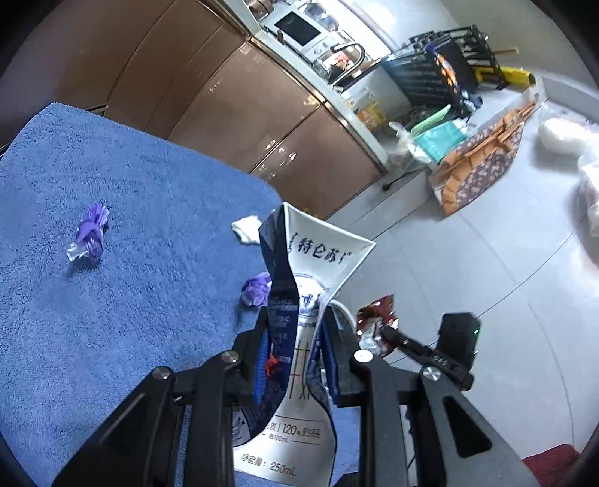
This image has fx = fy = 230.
The depth at the spot at (274, 247) is 10.2 cm.
Along the optical axis, the spot at (349, 75) is offset behind the spot at (301, 120) by 23.8 cm.
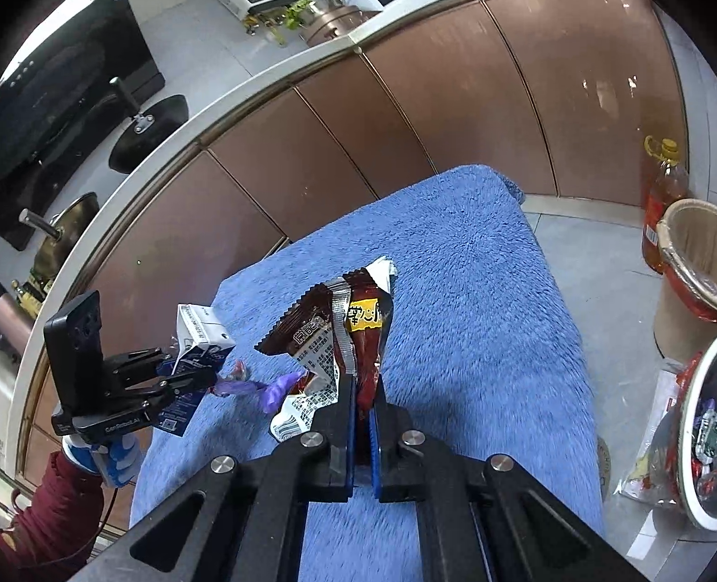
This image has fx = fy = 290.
The depth at the spot at (244, 190) is 59.9 cm.
Along the optical axis, the spot at (384, 252) is offset behind the spot at (453, 374) by 13.7 cm.
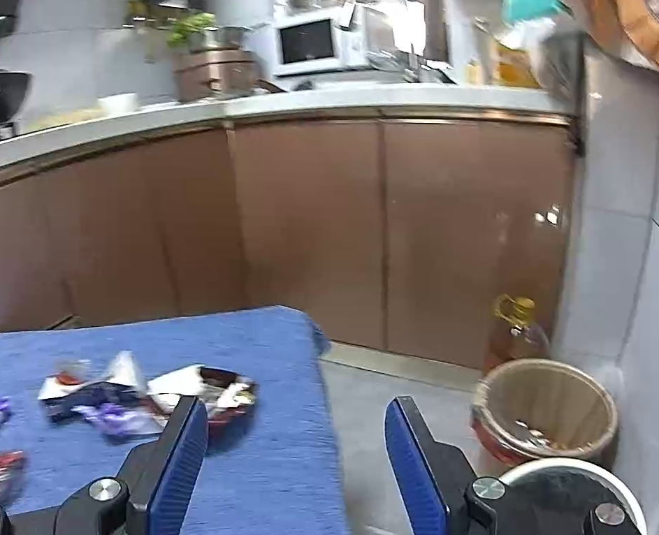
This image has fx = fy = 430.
The depth at the spot at (80, 102) is 123.5 cm.
